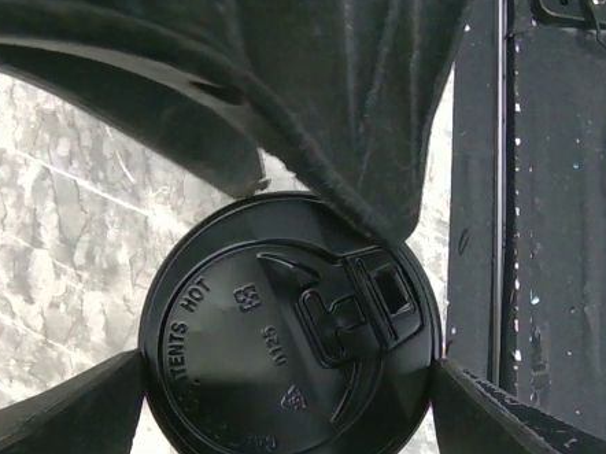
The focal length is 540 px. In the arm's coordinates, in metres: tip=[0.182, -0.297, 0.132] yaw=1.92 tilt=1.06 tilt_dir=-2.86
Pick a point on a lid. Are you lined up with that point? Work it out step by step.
Lid: at (289, 331)
Spot straight below the gripper: (286, 370)
Gap right in the image ≈ 0.001 m
Gap up in the image ≈ 0.010 m
Image right, in the arm's axes = (cos(yaw), sin(yaw)) = (cos(1.92), sin(1.92)) = (-0.342, 0.940)
Image up, in the arm's axes = (-sin(yaw), cos(yaw)) = (-0.940, -0.342)
Move = gap right · image right + gap up · image up = 0.001 · (-0.342, 0.940) + 0.010 · (-0.940, -0.342) = (-0.010, -0.002) m
New position = tip + move = (0.182, -0.297) + (-0.010, -0.002) = (0.172, -0.299) m
Length of the move = √((-0.010)² + (-0.002)²) = 0.010 m
Lined up (within 0.02 m)? 0.010 < 0.02, so yes
